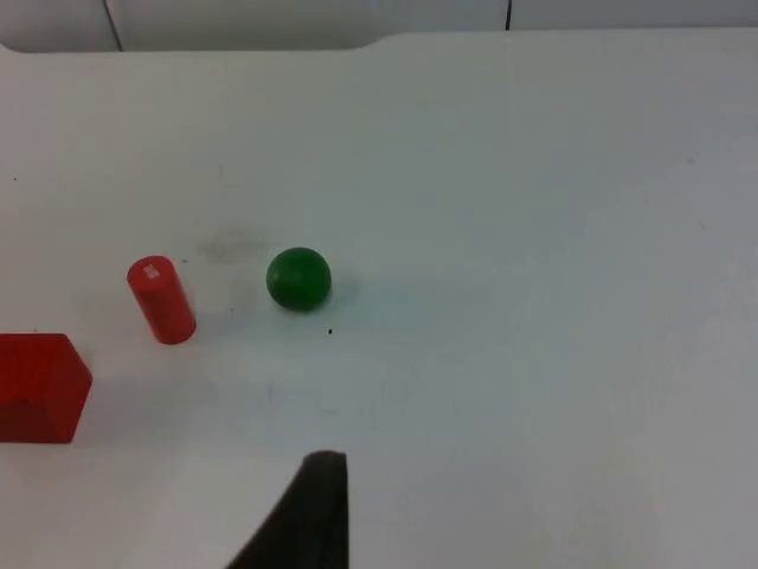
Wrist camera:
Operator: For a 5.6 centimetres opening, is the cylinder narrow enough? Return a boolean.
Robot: true
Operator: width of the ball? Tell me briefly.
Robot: About 4.3 centimetres, judging by the image.
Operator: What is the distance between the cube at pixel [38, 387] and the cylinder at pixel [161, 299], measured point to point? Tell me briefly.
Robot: Around 8.5 centimetres, point to point.
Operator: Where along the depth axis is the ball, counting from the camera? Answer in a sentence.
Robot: It's about 47.4 centimetres away.
